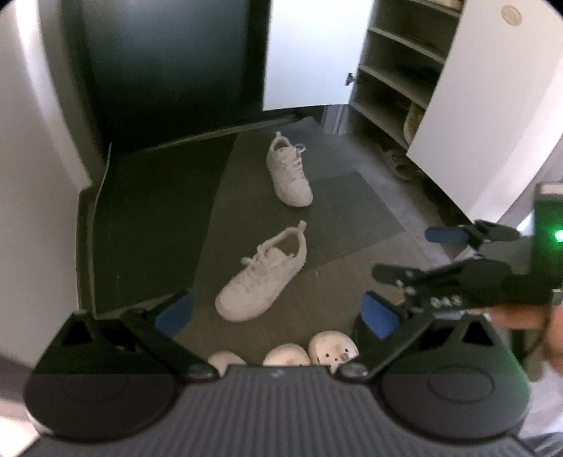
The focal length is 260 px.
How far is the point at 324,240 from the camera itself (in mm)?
766

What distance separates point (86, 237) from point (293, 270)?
0.657 meters

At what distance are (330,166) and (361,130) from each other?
337mm

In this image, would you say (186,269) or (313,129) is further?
(313,129)

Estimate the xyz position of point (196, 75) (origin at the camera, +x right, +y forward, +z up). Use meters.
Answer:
(-0.311, 0.822, 0.595)

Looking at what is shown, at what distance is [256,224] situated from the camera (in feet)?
2.548

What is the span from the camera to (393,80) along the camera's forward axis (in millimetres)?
764

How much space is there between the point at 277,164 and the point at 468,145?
60.8cm

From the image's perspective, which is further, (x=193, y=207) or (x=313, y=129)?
(x=313, y=129)

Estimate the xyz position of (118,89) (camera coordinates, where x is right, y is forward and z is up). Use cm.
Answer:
(-58.0, 70.9, 52.0)

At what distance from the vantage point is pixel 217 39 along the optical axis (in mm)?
742

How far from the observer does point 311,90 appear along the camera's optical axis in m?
0.876

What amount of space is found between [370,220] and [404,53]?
30.64 inches

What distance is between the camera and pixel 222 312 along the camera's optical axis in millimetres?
569

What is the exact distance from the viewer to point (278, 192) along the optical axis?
83.1 cm

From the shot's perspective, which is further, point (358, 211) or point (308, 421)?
point (358, 211)

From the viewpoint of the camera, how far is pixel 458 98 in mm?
537
